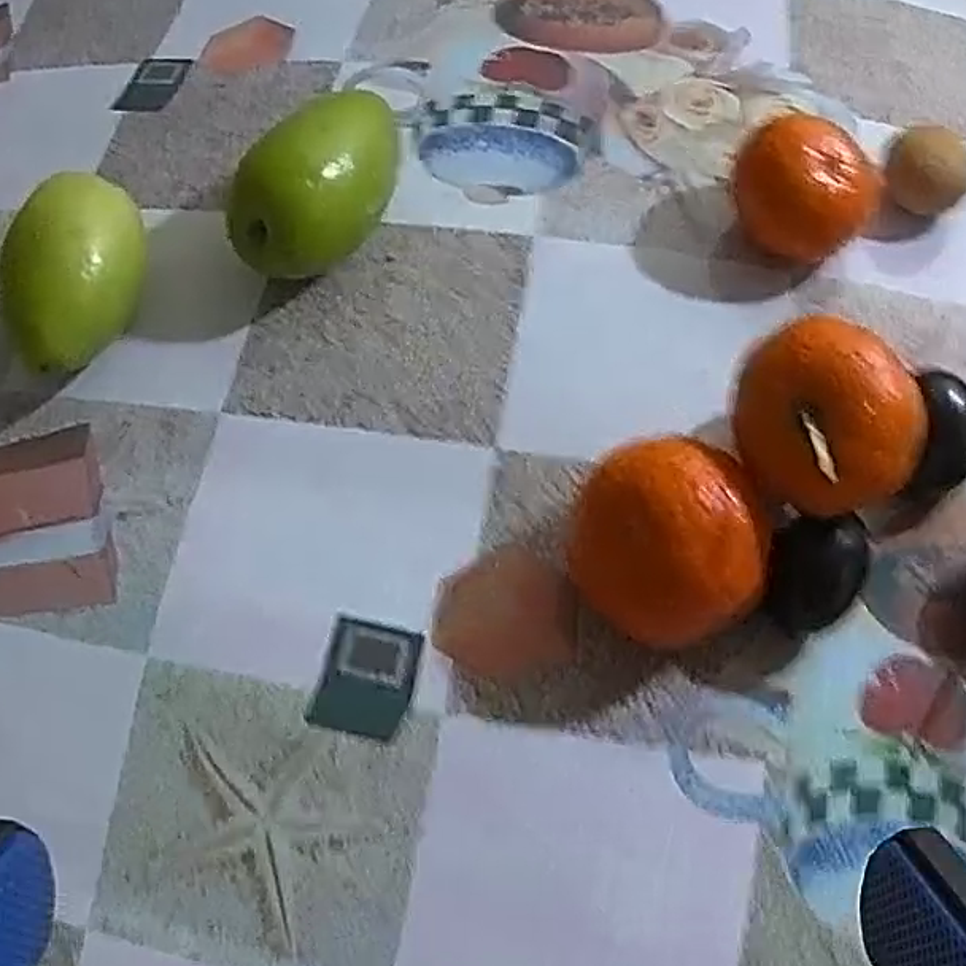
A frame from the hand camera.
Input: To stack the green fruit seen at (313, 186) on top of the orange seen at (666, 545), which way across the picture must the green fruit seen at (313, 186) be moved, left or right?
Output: Right
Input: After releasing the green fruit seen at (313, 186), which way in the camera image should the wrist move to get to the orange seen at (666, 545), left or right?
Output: Right
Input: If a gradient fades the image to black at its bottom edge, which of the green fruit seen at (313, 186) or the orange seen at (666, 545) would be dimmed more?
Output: The orange
